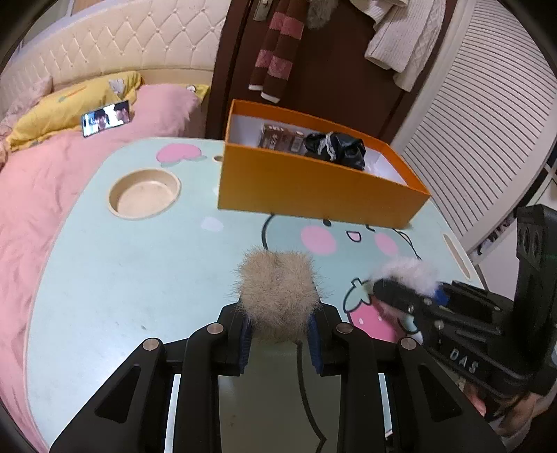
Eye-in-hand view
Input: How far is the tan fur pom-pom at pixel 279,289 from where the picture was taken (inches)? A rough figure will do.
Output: Close to 4in.
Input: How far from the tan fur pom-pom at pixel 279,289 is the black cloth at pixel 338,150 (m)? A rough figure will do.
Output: Around 0.19m.
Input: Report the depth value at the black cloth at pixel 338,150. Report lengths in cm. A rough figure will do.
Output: 22cm from the camera.
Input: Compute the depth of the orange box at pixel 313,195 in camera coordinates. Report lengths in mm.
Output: I'd estimate 198mm.
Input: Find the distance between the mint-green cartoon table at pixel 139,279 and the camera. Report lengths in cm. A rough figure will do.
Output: Approximately 13cm.
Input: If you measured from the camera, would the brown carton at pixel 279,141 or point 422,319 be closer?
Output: Point 422,319, by the look of it.
